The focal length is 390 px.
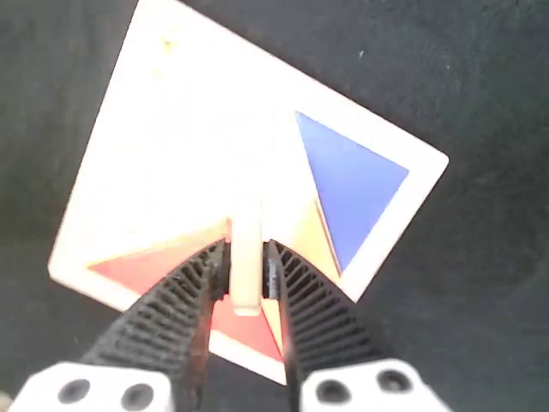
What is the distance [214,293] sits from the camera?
11.3cm

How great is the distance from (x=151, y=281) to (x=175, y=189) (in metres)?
0.046

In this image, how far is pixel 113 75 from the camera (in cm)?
14.7

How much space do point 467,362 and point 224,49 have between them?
174 millimetres

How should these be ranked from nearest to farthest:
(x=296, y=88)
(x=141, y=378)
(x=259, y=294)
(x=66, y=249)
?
(x=141, y=378)
(x=259, y=294)
(x=296, y=88)
(x=66, y=249)

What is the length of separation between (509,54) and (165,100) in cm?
12.6

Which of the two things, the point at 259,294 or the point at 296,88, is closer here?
the point at 259,294

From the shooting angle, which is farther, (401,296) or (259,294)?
(401,296)

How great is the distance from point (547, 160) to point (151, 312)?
0.495 feet

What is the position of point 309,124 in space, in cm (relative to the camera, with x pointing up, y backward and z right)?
(2.9, -14.9, 1.5)

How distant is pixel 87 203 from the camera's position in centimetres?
16.5

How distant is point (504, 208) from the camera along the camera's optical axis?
0.511 feet

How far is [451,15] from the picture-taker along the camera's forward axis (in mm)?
134

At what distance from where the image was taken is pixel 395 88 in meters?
0.143

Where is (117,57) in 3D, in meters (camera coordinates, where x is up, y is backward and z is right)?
(0.053, -0.147, -0.057)

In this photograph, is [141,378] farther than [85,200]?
No

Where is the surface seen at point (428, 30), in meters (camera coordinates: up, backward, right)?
(0.059, -0.136, 0.055)

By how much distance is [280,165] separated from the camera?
155 mm

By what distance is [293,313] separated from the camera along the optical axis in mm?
97

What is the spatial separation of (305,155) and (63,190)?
0.338 feet

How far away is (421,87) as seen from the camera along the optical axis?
0.467 feet

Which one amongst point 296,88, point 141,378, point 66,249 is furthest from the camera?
point 66,249

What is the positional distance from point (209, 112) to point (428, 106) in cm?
8.2
